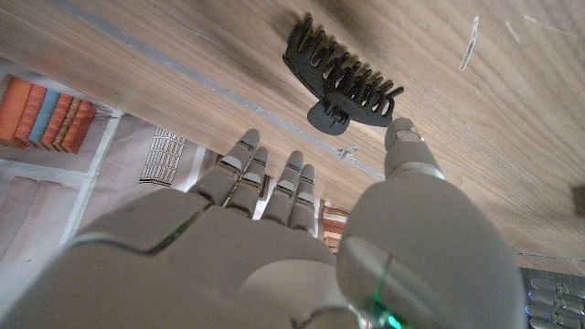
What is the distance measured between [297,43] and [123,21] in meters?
0.194

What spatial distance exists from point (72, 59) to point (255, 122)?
0.280 metres

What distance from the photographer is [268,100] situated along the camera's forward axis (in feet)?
0.838

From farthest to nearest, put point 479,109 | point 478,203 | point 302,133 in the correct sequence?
point 478,203 → point 302,133 → point 479,109

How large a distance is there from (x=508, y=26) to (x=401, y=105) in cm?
8.5

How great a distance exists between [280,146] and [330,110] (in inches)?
8.43

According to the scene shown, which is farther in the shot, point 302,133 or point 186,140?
point 186,140

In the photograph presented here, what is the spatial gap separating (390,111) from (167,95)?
319 millimetres

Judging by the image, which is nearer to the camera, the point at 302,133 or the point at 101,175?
the point at 302,133

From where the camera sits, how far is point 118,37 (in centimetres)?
22.9

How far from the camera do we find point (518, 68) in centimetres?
14.5

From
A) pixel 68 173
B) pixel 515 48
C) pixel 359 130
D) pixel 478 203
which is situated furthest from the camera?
pixel 68 173

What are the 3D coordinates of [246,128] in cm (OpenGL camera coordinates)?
(-8.3, 6.7, -33.9)

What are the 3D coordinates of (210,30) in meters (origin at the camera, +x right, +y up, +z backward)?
(-0.079, 0.121, -0.188)

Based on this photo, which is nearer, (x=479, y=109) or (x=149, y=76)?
(x=479, y=109)

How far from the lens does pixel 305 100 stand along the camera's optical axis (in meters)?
0.238

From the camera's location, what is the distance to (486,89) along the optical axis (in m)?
0.164

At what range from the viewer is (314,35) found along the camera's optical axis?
0.533ft

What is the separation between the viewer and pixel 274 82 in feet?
0.737

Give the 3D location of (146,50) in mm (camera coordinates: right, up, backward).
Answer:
(-174, 130, -237)

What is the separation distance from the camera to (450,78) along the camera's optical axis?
164 millimetres

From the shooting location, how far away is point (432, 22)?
13.4 cm

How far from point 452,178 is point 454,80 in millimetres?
187
